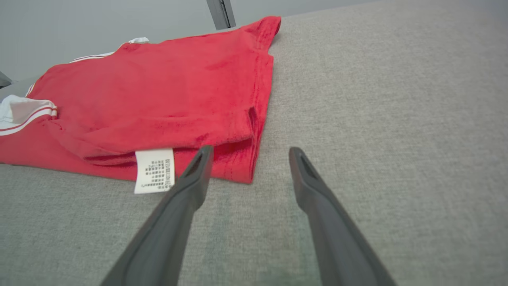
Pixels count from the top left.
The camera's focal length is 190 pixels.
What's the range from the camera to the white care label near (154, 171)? It's about 13.7 cm away.
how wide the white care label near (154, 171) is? roughly 2.7 cm
